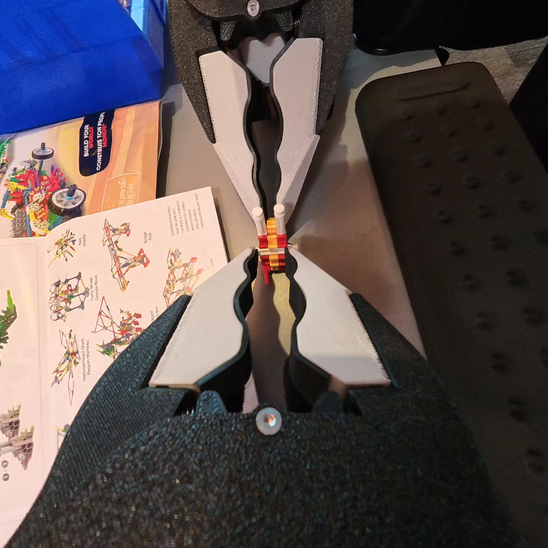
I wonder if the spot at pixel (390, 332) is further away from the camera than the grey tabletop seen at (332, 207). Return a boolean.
false
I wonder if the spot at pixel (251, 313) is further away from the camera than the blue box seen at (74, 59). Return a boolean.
false
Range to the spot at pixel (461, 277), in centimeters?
about 13.4 cm
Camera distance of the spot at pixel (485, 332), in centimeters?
about 12.5 cm
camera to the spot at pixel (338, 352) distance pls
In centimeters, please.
about 7.1 cm
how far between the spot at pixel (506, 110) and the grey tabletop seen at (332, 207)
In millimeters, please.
about 134 mm
